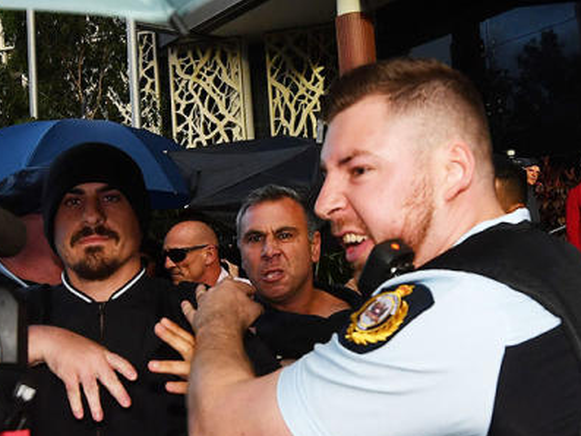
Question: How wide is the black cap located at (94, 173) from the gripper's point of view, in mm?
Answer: approx. 193 millimeters

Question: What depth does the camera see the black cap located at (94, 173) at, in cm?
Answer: approx. 181.6 centimeters

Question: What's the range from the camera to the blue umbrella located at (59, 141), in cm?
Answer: approx. 341.4 centimeters

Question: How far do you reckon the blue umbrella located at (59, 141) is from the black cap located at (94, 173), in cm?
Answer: approx. 168.4 centimeters

